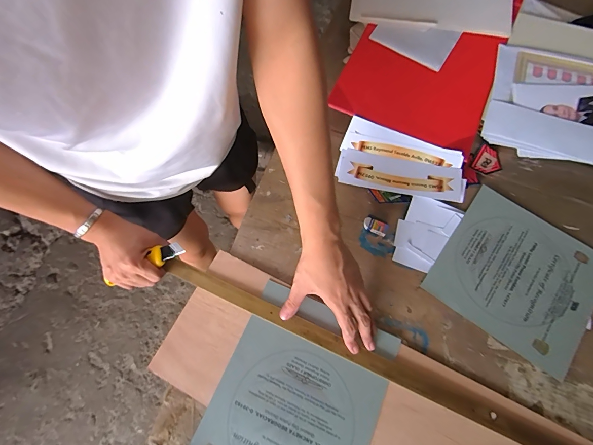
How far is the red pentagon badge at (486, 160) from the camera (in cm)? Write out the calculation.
Edge pixels: (485, 142), (485, 174)
Physical size ≈ 5.7 cm
Size in pixels = 174 - 142 = 32 px
Focal length ≈ 320 px
Depth = focal length × physical size / size in pixels = 320 × 5.7 / 32 = 57.0 cm
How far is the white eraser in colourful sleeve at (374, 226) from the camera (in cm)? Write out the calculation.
Edge pixels: (363, 221), (387, 232)
Physical size ≈ 4.3 cm
Size in pixels = √((387 - 363)² + (232 - 221)²) = 26 px
Depth = focal length × physical size / size in pixels = 320 × 4.3 / 26 = 52.9 cm
